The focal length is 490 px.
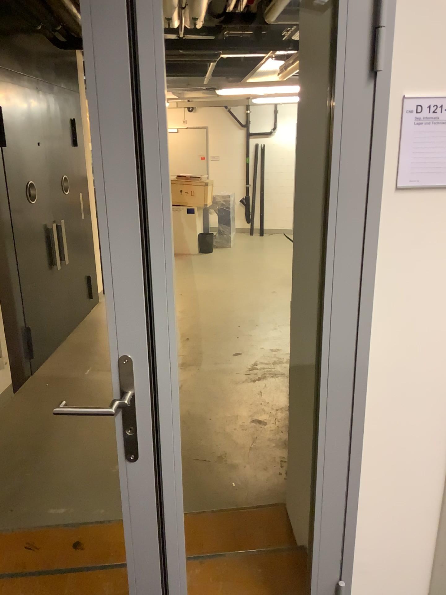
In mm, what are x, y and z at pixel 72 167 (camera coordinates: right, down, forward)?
(-976, -804, 3213)

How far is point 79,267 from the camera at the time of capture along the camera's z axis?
11.4 ft

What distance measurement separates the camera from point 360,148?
1203 millimetres

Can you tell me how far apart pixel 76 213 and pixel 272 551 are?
7.79 ft

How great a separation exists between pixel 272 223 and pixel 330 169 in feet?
7.53

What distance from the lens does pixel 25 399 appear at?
3896 mm

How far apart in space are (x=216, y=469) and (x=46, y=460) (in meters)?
1.09

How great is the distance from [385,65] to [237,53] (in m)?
2.22

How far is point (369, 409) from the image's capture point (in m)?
1.41

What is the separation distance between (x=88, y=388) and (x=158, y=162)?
10.6 ft

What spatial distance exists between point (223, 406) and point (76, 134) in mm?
2200

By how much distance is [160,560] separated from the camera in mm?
1326

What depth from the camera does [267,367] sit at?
4219 millimetres

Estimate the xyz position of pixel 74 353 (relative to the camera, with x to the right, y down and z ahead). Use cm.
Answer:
(-109, 46, 363)

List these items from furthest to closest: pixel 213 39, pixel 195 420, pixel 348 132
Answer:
pixel 195 420 > pixel 213 39 > pixel 348 132

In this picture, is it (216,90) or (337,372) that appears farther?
(216,90)

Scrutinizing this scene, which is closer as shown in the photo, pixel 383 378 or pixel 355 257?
pixel 355 257

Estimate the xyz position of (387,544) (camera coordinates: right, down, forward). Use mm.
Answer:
(524, 799, 1561)

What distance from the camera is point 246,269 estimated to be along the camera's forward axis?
3.50 metres

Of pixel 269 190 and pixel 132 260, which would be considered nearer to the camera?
pixel 132 260

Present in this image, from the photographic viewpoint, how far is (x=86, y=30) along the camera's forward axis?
979mm

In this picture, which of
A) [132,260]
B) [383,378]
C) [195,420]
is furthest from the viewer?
[195,420]

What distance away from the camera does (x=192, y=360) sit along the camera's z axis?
4.55 meters
